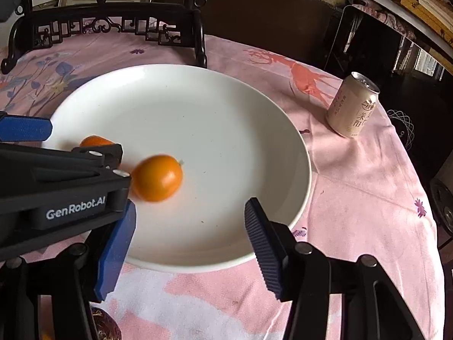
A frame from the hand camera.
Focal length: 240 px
> How far is the orange located at column 157, row 176 to the white bowl located at column 238, row 148?
[1] 106 millimetres
[2] 58 millimetres
1
> How far away does the white bowl sit from the point where this was shot?
[1] 249 millimetres
[2] 162 millimetres
1
> Planning a pinch grasp on the orange located at column 157, row 176: how wide is it?
[1] 70 millimetres
[2] 42 millimetres
[3] 118 millimetres
[4] 25 millimetres
2
> Along the viewing direction, how far away is the can?
[1] 1504 millimetres
[2] 269 millimetres
[3] 478 millimetres
[4] 848 millimetres
2
